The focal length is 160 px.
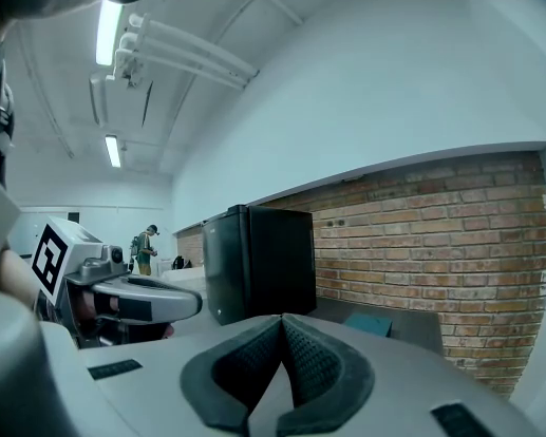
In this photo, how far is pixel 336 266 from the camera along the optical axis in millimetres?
829

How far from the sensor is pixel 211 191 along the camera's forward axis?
1.882 m

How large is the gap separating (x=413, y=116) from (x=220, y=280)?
1.045 metres

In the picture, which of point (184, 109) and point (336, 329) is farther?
point (184, 109)

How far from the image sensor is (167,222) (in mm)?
3912

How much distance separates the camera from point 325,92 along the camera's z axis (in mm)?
799

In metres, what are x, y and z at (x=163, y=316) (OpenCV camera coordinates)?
(-0.103, 0.086, 0.115)

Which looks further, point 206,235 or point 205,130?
point 205,130

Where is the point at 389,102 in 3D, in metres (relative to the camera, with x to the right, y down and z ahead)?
(0.511, -0.543, 0.544)

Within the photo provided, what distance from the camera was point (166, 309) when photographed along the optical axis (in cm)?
11.8

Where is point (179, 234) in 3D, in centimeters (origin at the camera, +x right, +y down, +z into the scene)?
(-243.8, 38.3, 382.5)

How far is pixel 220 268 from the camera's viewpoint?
0.585m

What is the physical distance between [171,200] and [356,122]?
15.240 feet

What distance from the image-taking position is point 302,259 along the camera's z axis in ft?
2.122

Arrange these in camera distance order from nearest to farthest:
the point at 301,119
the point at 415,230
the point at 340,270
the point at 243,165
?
the point at 415,230 < the point at 340,270 < the point at 301,119 < the point at 243,165

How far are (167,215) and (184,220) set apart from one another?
1.559 metres

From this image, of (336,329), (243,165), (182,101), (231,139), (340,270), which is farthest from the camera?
(182,101)

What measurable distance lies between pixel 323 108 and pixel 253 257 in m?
0.892

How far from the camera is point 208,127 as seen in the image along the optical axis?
2.263m

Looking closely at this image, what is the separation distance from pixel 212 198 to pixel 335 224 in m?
1.464

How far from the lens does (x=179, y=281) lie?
4.721ft

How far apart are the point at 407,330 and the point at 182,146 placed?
165.60 inches

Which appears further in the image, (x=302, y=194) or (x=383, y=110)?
(x=302, y=194)
